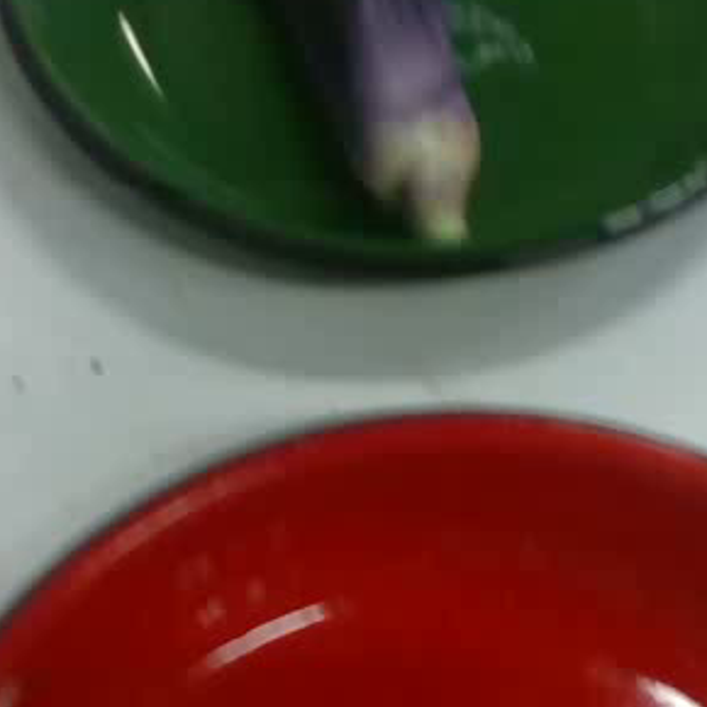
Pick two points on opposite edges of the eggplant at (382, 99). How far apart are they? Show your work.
Real span: about 3.3 cm
Edges: (329, 113), (461, 80)
Span in the image = sqrt((461 - 329)^2 + (113 - 80)^2) = 136 px
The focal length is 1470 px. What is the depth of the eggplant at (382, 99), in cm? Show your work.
Distance = focal length * real span / span in the image = 1470 * 3.3 / 136 = 35.7 cm
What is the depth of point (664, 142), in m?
0.365
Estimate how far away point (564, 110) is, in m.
0.374
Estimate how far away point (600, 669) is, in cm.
31.8
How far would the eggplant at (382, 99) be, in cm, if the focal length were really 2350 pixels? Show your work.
Distance = focal length * real span / span in the image = 2350 * 3.3 / 136 = 57.0 cm
